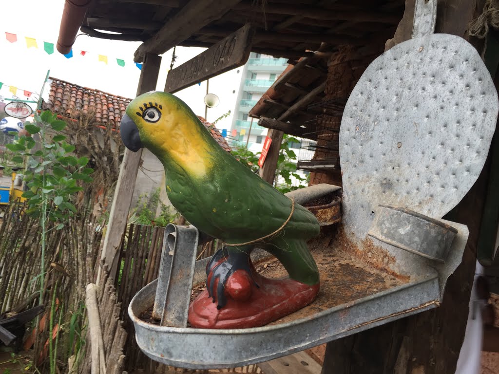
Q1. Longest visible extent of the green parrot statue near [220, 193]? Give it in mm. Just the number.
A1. 278

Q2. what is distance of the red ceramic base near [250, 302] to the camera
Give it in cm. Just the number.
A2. 64.6

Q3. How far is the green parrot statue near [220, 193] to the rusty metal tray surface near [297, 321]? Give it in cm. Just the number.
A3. 15.2

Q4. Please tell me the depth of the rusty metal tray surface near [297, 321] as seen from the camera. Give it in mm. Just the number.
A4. 621

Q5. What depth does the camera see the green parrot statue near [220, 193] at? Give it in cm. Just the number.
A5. 63.2

